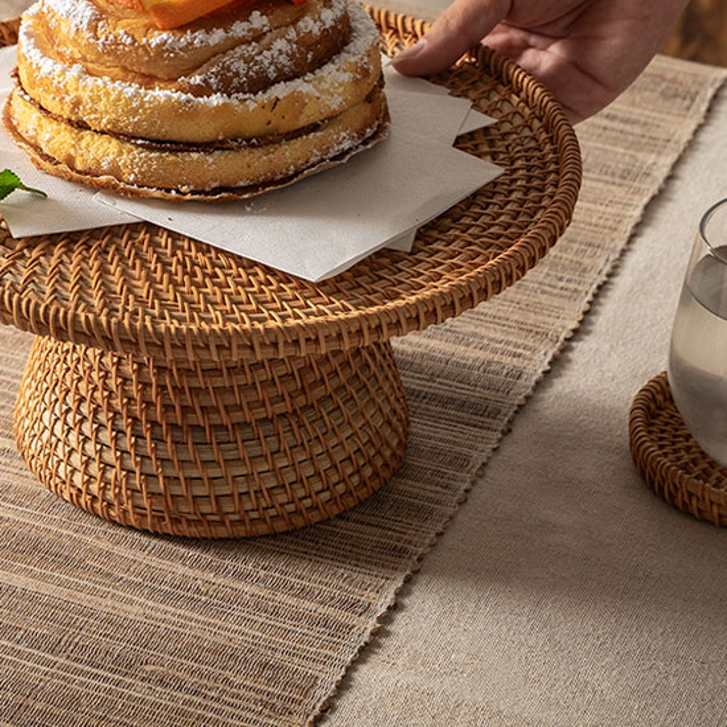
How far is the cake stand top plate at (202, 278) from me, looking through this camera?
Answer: About 96.0 cm
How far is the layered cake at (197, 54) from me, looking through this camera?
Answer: About 98.2 cm
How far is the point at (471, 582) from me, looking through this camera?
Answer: About 100.1 cm
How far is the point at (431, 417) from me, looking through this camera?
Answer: About 109.2 cm
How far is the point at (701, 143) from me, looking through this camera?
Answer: About 129.0 cm
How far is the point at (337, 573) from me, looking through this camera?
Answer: About 100.3 cm
